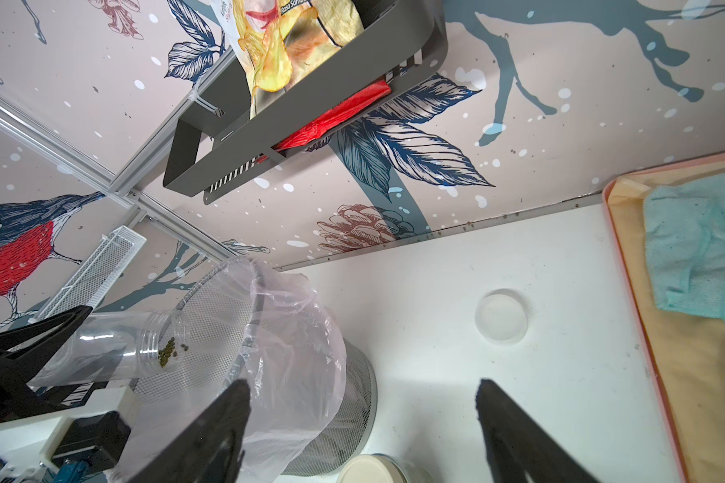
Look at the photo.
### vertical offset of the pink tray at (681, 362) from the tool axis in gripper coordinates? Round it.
Down: 13 cm

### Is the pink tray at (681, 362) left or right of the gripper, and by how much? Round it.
Right: 31 cm

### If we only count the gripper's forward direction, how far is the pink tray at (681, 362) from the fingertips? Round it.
13 cm

